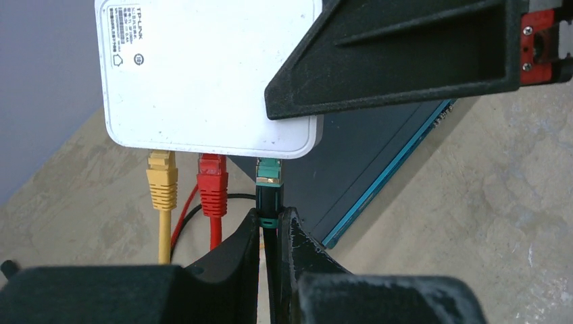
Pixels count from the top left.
Please tell me the depth of the point at (46, 48) as seen from the camera. Give it in m. Return JSON. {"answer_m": 0.445}
Check which of the point at (474, 139) and the point at (538, 25) is farther from the camera. Return JSON. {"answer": "point at (474, 139)"}
Does the point at (329, 214) fall at a range of less than 0.5 m from the camera? Return JSON. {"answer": true}
What distance is the point at (309, 229) from the camera at (m)? Return JSON. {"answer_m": 0.303}
Can you tell how far the point at (219, 252) is from the camera (m)? Return JSON. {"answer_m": 0.088}
